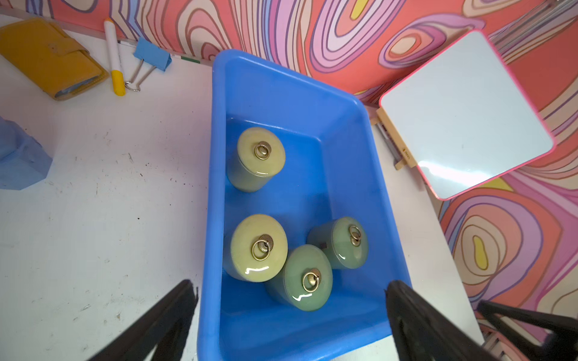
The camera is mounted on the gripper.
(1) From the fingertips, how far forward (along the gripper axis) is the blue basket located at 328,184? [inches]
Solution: Roughly 13.8 inches ahead of the tips.
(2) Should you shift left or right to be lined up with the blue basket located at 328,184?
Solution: Right, judging by the image.
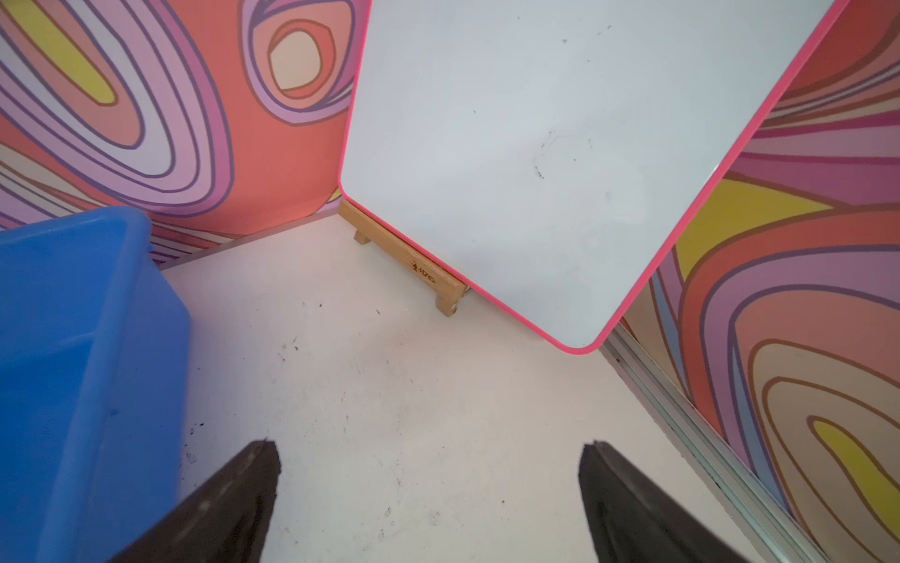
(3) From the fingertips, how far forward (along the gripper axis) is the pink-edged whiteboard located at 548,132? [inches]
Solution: Roughly 8.6 inches ahead of the tips.
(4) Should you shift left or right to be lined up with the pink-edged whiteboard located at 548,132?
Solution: Right, judging by the image.
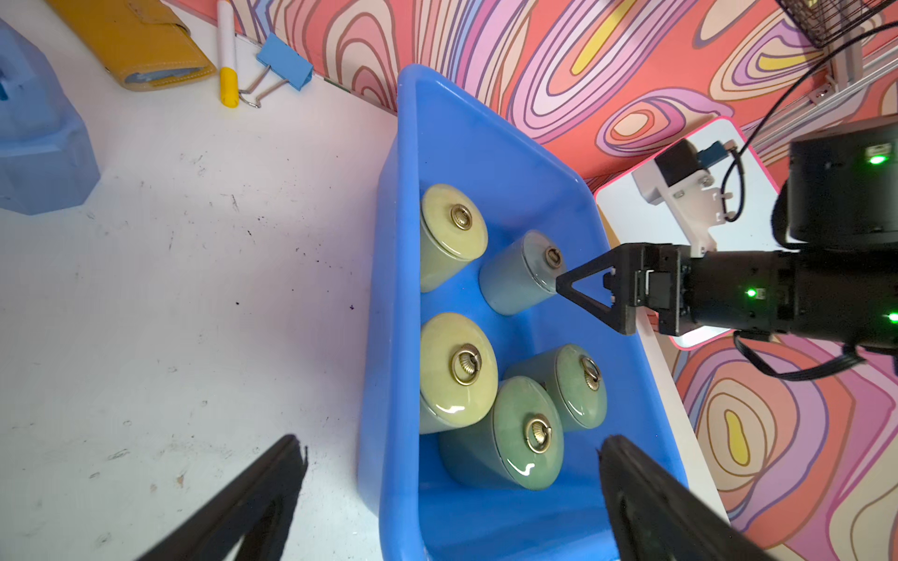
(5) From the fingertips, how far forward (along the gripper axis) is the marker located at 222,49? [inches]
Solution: Roughly 12.7 inches ahead of the tips.
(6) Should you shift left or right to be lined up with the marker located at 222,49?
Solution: Left, judging by the image.
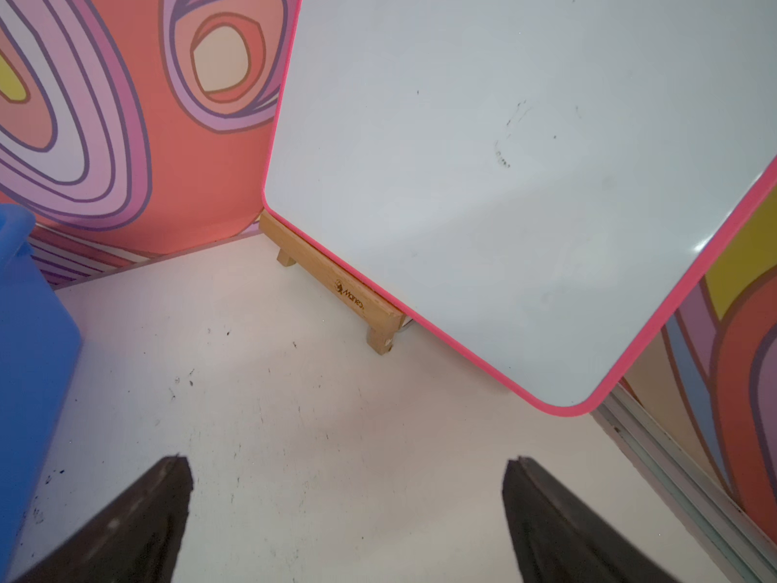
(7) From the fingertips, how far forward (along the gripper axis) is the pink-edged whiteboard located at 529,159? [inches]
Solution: Roughly 5.8 inches ahead of the tips.
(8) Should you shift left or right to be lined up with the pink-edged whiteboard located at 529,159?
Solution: Right, judging by the image.
